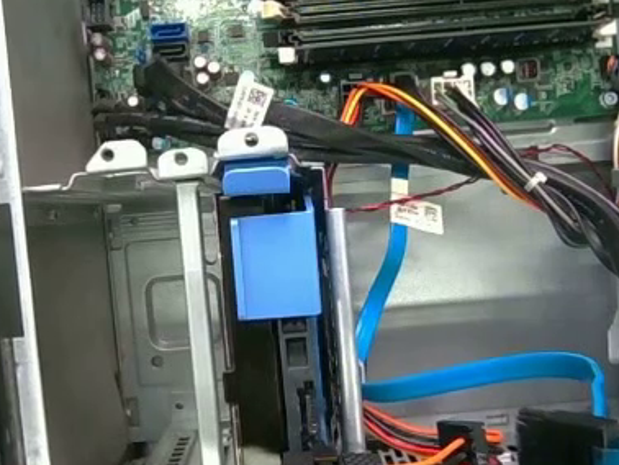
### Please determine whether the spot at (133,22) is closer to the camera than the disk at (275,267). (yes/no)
No

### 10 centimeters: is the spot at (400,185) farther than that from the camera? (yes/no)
Yes

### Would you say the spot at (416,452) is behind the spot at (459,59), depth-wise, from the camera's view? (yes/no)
No

